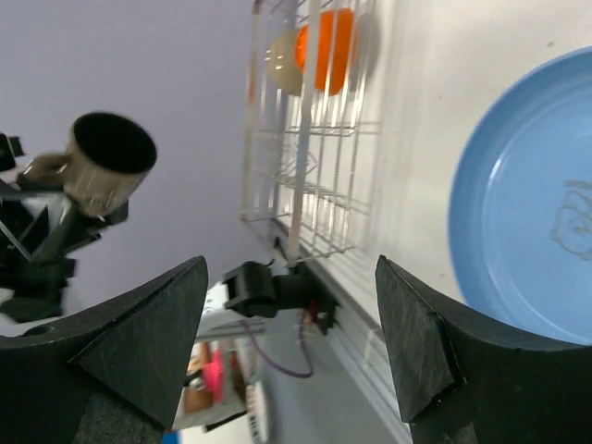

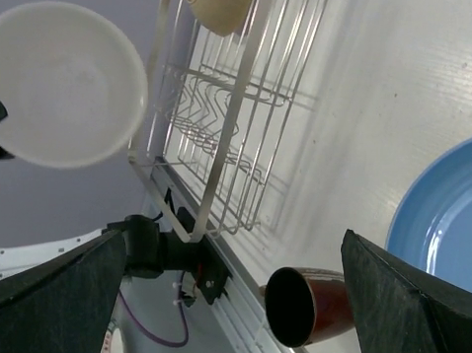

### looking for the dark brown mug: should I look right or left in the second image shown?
right

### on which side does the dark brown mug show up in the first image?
left

